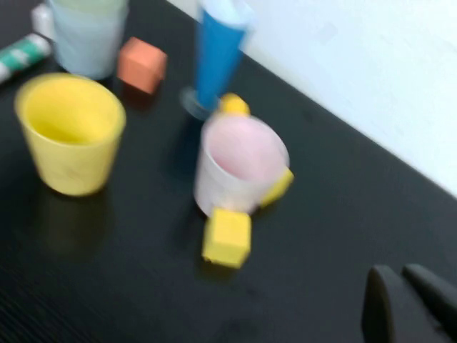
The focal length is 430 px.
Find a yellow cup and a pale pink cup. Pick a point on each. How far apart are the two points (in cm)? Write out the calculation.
Yellow cup: at (72, 118), depth ~ 39.7 cm
Pale pink cup: at (243, 158), depth ~ 43.7 cm
Gap in the image plane ~ 16.3 cm
Depth gap = 43.7 - 39.7 = 4.0 cm
Total distance = sqrt(gap in the image plane**2 + depth gap**2) = sqrt(16.3**2 + 4.0**2) = 16.8 cm
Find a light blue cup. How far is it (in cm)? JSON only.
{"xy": [89, 32], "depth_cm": 45.3}
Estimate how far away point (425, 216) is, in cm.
53.2
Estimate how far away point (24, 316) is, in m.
0.334
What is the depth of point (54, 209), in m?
0.394
